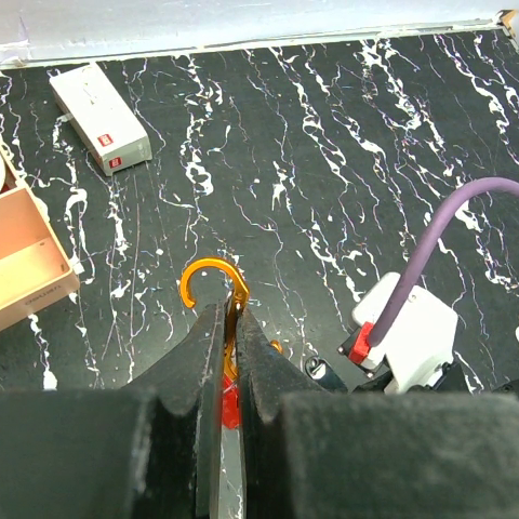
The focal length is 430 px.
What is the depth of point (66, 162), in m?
0.44
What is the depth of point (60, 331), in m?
0.37
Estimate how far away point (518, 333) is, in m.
0.45
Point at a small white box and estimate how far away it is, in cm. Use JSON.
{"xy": [109, 129], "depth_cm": 42.1}
